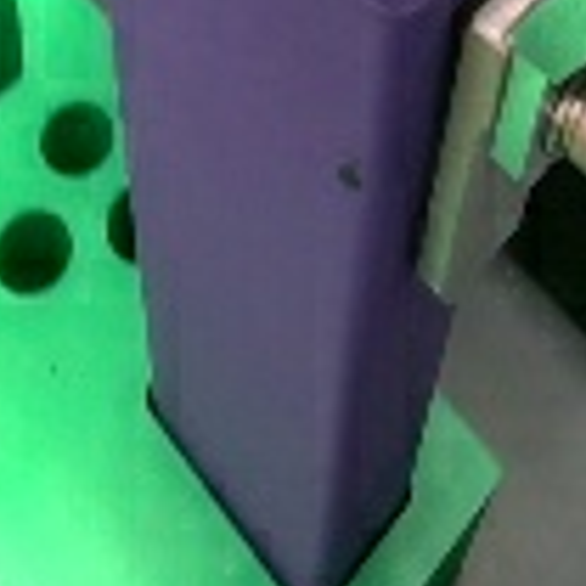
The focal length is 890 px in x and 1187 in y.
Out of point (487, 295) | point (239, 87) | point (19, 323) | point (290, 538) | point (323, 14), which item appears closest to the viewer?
point (323, 14)

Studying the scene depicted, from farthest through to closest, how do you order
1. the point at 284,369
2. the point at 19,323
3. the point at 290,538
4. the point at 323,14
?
the point at 19,323 → the point at 290,538 → the point at 284,369 → the point at 323,14

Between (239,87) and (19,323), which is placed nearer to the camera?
(239,87)

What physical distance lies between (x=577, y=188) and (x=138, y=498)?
0.147m

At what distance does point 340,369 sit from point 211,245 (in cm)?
3.1

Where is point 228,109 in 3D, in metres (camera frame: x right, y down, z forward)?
(-0.010, -0.021, 0.133)

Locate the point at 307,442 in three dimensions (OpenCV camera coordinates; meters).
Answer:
(0.002, 0.021, 0.164)

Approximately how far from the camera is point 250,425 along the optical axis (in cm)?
18.1

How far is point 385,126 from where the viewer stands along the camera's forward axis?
0.360 ft

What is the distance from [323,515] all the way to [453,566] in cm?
7.6

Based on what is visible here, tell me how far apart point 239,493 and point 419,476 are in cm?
4.6

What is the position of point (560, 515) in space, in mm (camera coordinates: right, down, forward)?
(80, 50, 269)

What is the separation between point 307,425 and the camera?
16.1cm

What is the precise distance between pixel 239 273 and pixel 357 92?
52mm

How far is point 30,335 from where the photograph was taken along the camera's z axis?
0.751 feet

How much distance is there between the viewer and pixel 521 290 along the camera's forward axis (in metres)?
0.301

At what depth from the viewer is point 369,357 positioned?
14.5 cm

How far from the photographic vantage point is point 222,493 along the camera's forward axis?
0.692 feet

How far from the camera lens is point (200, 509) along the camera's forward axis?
0.212 m

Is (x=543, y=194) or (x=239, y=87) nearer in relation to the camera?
(x=239, y=87)

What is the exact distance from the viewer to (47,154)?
10.39 inches

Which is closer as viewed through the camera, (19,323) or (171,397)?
(171,397)

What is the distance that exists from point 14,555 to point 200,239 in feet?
0.278
